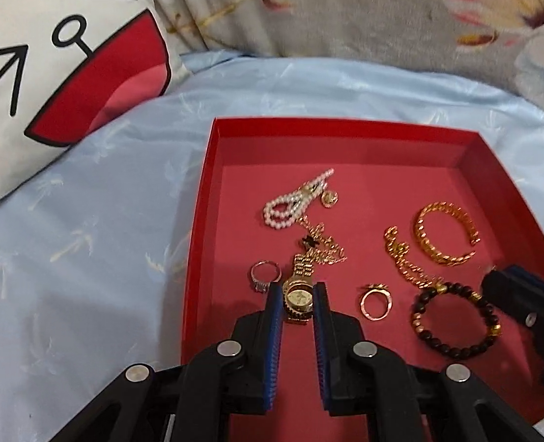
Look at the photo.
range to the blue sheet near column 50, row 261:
191 mm
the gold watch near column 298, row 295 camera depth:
172 mm
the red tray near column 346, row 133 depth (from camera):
233 mm
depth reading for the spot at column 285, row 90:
296 mm
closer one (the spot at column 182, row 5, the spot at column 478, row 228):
the spot at column 478, row 228
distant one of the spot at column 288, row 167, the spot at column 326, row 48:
the spot at column 326, row 48
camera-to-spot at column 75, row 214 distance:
219 mm
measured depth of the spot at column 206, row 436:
50 mm
